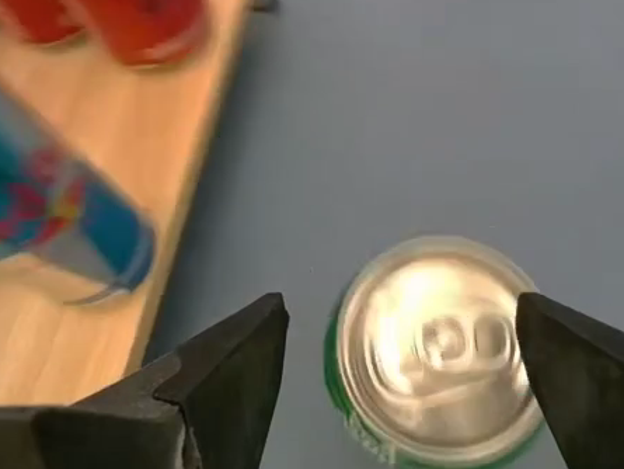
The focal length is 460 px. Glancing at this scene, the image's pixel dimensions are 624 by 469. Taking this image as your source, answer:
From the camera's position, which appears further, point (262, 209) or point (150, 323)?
point (262, 209)

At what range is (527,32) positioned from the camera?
28.2 cm

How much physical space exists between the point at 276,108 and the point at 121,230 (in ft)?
0.464

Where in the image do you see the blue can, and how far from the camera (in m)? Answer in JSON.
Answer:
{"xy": [25, 225], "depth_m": 0.146}

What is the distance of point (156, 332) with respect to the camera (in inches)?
9.55

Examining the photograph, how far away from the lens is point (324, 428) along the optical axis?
0.210 m

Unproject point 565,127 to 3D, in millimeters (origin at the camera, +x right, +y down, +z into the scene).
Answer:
(149, -63, 252)

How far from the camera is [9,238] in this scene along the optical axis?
0.477ft

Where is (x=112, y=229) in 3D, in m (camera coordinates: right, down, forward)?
(-0.074, -0.002, 0.178)

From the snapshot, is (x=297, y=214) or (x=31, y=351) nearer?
(x=31, y=351)

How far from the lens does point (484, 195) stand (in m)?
0.244

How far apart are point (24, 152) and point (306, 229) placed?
0.466 feet

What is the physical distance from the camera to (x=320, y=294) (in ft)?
0.777

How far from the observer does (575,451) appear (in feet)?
0.255

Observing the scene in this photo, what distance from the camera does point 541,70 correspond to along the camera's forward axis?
10.60 inches

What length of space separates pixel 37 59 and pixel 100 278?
15.9 cm

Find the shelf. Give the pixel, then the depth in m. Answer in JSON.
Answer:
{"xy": [34, 333], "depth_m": 0.205}

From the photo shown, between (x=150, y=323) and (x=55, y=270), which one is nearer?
(x=55, y=270)

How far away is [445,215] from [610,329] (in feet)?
0.550

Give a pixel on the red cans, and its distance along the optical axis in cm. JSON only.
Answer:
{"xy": [132, 16], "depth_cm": 22.7}
